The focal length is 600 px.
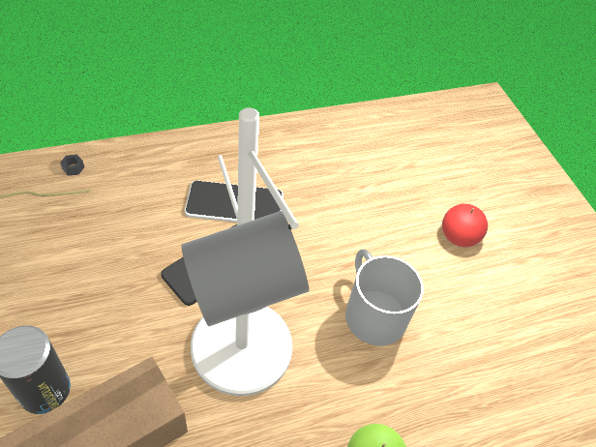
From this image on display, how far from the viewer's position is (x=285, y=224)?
1.493ft

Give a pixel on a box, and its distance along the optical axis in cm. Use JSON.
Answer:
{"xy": [85, 441], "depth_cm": 67.5}

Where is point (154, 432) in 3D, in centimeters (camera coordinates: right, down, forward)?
(-16.8, 24.4, 69.4)

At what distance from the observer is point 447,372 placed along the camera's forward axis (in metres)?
0.847

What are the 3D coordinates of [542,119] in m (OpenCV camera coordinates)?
(0.905, -0.386, 2.239)

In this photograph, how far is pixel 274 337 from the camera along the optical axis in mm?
839

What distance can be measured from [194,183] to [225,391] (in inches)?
14.61

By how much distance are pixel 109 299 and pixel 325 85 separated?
1.568 m

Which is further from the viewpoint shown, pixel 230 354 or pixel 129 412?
pixel 230 354

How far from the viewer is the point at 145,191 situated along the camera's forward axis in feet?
3.270

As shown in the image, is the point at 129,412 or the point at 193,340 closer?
the point at 129,412

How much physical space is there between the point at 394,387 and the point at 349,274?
0.618ft

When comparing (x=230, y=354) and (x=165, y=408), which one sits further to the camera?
(x=230, y=354)

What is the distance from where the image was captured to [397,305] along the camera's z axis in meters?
0.901

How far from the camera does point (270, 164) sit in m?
1.058

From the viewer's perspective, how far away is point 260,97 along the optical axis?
2.180m

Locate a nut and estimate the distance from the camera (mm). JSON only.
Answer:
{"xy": [72, 161], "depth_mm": 1013}

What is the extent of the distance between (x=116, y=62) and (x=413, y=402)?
185.3 cm

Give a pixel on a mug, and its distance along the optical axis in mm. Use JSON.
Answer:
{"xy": [245, 268], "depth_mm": 443}

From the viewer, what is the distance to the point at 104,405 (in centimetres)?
70.2
